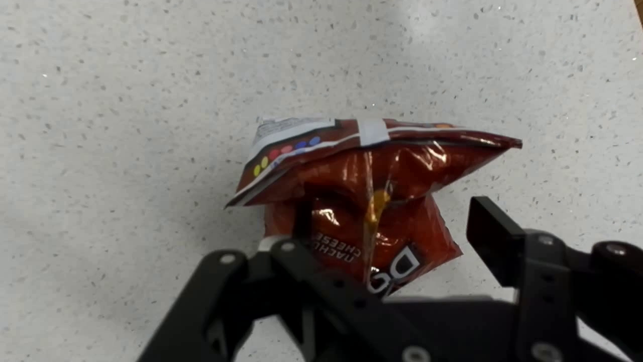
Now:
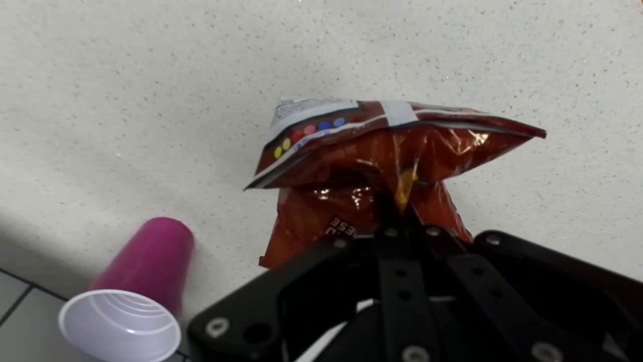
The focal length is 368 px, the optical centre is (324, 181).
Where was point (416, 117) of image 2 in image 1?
moved
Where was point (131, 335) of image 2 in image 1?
out of view
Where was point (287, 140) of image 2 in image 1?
moved
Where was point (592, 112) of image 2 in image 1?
[565, 179]
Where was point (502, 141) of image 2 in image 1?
moved
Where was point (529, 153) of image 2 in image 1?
hidden
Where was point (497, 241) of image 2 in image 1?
on the gripper
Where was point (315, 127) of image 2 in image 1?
moved
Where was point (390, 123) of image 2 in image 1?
moved
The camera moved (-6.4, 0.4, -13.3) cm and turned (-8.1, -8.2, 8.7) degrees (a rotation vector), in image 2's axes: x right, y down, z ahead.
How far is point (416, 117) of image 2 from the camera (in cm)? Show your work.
Match in image 1: it moved, so can't triangulate
Estimated depth ≈ 13.9 cm
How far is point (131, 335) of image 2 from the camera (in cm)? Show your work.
Match in image 1: out of view, so can't triangulate
Estimated depth ≈ 35.0 cm
